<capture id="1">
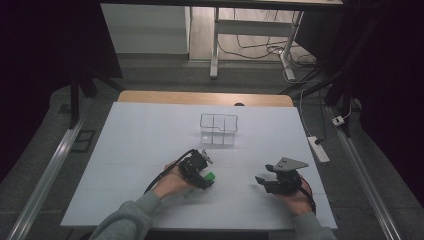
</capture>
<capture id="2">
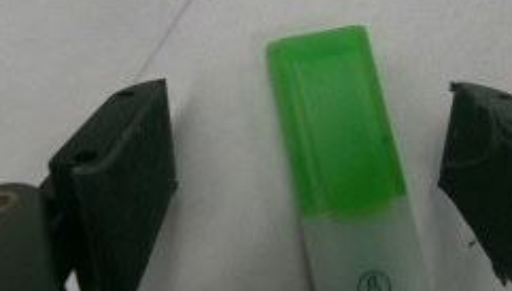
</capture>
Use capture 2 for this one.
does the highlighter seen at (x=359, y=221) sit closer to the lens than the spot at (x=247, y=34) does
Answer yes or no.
yes
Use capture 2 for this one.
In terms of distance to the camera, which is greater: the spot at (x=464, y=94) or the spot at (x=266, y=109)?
Probably the spot at (x=266, y=109).
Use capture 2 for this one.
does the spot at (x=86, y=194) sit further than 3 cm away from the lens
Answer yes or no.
yes
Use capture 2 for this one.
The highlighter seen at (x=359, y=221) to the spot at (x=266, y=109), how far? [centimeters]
Estimated: 4 cm.
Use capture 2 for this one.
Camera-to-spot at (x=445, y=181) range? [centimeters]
Around 10 cm.
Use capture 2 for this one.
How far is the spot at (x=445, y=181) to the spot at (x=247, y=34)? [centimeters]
It comes to 6 cm.
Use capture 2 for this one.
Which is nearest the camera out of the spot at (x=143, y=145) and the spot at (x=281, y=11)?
the spot at (x=143, y=145)
